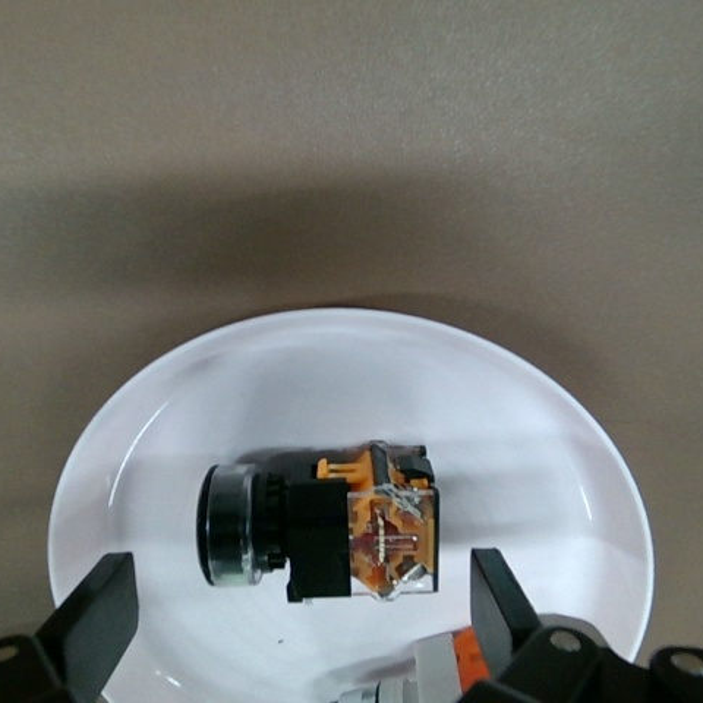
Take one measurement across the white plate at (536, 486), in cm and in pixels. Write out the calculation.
Real size ≈ 17.3 cm
Opposite edges: (48, 545), (622, 460)
Size in the image = √((622 − 48)² + (545 − 460)²) = 580 px
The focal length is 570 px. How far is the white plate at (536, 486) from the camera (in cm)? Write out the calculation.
Distance from the camera = focal length × real size ÷ size in the image = 570 × 17.3 ÷ 580 = 17.0 cm
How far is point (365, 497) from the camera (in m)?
0.155
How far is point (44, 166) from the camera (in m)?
0.157
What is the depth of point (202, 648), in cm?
20.1
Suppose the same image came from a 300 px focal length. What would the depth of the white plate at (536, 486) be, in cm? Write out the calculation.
Distance from the camera = focal length × real size ÷ size in the image = 300 × 17.3 ÷ 580 = 8.9 cm
